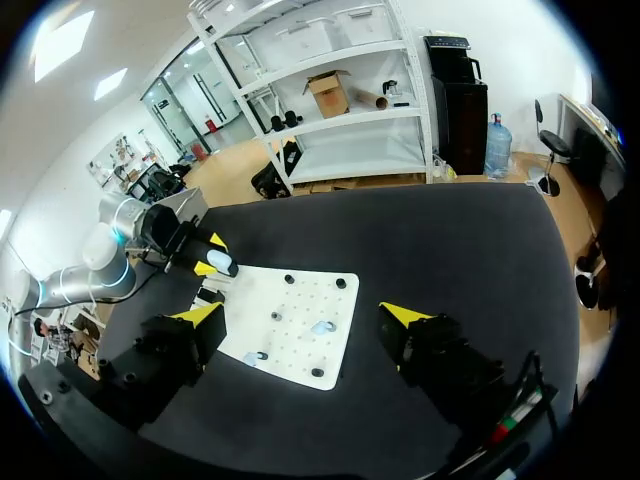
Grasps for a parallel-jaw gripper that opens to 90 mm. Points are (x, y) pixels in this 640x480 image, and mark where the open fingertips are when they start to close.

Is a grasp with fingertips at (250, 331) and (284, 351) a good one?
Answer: No

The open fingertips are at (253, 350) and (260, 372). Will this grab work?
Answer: Yes

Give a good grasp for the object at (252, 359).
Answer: [[237, 361], [280, 358]]

